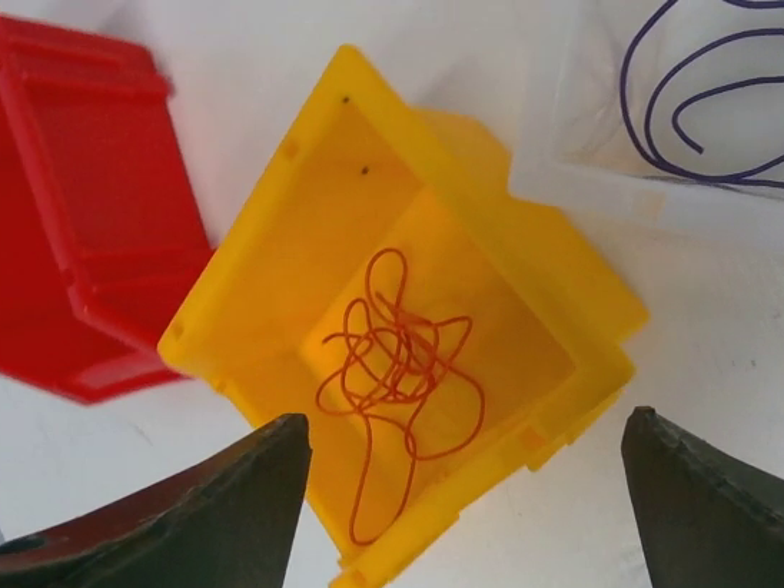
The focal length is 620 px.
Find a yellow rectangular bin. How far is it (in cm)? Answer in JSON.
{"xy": [472, 339], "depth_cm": 25.5}
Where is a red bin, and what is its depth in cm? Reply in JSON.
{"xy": [22, 103], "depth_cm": 24.7}
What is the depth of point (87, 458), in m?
0.43
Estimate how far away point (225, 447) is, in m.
0.35
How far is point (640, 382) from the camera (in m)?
0.23
